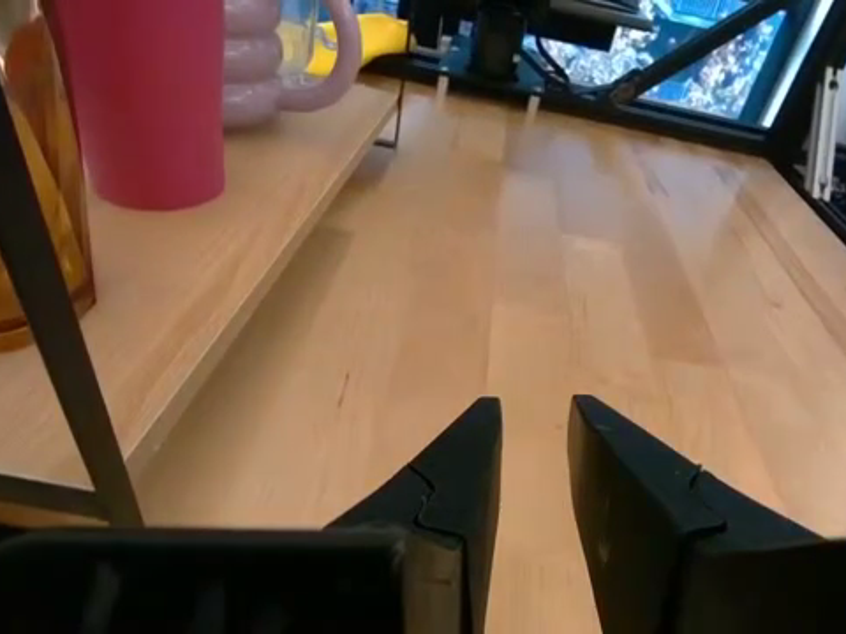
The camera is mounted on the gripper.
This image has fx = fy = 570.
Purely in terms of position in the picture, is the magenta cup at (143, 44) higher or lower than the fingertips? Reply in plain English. In the picture, the magenta cup at (143, 44) appears higher than the fingertips.
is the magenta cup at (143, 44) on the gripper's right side No.
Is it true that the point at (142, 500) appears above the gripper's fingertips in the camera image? No.
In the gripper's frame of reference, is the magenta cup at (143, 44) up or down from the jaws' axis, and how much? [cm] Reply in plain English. Just 8.4 cm up.
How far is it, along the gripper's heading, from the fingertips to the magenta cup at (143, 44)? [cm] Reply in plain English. 16.4 cm forward.
